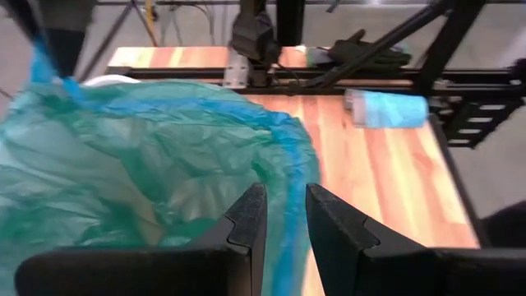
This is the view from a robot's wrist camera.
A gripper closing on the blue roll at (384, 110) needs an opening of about 2.9 inches.
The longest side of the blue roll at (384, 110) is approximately 6.3 inches.
